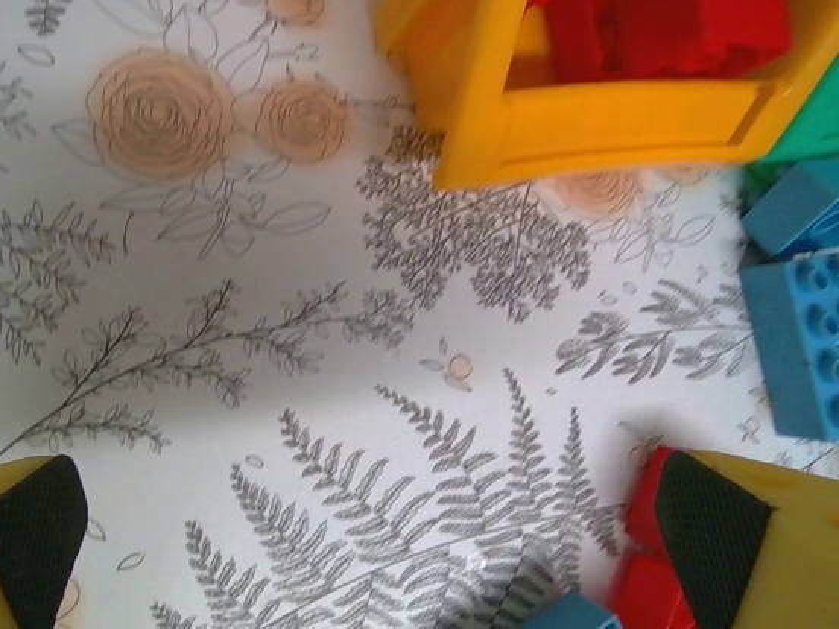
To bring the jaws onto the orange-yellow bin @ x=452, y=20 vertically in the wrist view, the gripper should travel 6.2 centimetres up.
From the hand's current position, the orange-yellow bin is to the right.
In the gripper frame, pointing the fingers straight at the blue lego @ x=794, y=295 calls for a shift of 15.1 centimetres right and 2.8 centimetres down.
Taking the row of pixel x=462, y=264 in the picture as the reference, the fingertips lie below it.
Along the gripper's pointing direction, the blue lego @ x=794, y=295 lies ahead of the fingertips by 11.2 centimetres.
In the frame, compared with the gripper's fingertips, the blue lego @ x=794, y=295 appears higher.
